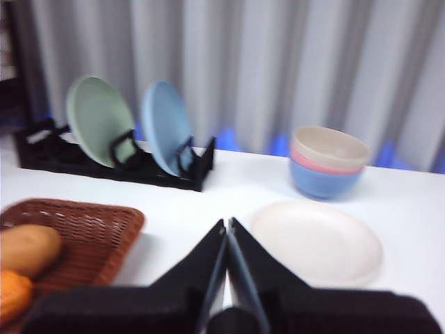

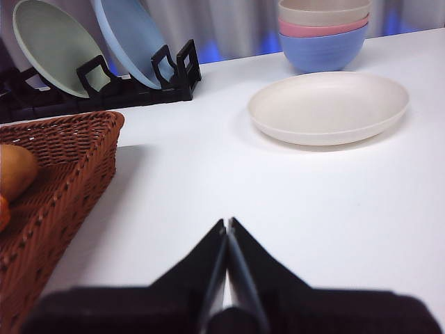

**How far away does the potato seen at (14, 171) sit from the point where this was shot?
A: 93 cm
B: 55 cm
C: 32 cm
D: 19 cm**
C

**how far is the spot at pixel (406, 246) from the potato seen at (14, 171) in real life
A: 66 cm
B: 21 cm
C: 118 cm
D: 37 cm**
D

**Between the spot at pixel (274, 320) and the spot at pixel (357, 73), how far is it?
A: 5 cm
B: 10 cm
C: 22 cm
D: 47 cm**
D

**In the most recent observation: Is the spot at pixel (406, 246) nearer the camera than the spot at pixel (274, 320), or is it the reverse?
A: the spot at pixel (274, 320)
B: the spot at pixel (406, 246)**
A

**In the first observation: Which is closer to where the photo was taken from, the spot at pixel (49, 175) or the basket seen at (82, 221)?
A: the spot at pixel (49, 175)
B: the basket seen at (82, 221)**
B

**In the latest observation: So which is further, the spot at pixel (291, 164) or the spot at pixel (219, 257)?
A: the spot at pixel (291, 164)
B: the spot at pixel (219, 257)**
A

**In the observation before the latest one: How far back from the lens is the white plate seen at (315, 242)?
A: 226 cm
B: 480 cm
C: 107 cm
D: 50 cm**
D

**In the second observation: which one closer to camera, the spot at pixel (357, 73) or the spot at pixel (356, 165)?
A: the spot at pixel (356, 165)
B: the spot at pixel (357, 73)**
A

